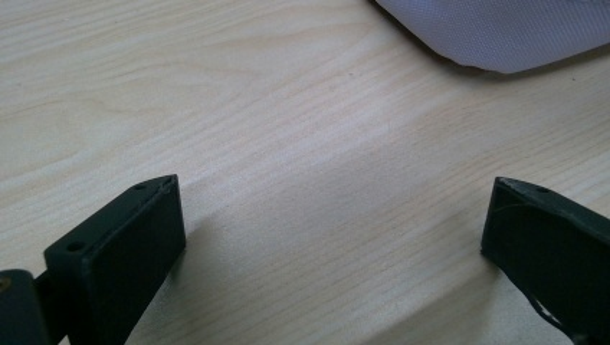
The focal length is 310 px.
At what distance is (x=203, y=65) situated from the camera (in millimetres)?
134

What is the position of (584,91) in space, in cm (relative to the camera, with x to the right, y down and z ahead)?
(11.4, -3.3, 12.6)

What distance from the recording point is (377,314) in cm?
9.1

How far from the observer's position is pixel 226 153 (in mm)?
115

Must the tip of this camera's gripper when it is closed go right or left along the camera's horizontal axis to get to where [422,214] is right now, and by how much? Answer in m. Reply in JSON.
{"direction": "right", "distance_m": 0.029}

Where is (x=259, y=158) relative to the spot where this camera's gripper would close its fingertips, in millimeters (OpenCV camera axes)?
(-26, -13, 0)

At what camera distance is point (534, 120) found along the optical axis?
12.0 cm

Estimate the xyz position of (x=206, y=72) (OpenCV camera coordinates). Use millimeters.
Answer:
(-42, -42, 132)

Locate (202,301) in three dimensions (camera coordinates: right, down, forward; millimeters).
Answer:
(-31, 38, 93)

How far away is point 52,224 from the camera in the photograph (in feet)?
0.340

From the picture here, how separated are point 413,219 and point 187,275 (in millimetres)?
74

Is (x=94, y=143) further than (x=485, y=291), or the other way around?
(x=94, y=143)

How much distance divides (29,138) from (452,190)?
0.518 feet

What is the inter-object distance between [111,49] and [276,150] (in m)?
0.092

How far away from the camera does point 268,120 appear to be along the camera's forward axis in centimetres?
12.1

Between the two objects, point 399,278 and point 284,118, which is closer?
point 399,278

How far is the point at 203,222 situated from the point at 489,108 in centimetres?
11.6

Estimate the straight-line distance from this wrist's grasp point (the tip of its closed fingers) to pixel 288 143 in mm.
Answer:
25

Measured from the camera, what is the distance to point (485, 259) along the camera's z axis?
9.8 centimetres

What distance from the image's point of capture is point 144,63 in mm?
135

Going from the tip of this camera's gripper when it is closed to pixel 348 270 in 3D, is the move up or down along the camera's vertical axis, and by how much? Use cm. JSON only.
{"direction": "down", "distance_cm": 2.3}

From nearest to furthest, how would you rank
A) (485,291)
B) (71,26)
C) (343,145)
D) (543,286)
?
(543,286) < (485,291) < (343,145) < (71,26)

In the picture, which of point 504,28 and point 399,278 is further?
point 504,28

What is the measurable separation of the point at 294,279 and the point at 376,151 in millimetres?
54

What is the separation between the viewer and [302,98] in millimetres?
125

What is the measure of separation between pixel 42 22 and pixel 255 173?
133mm

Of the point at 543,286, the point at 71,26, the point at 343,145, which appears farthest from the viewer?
the point at 71,26
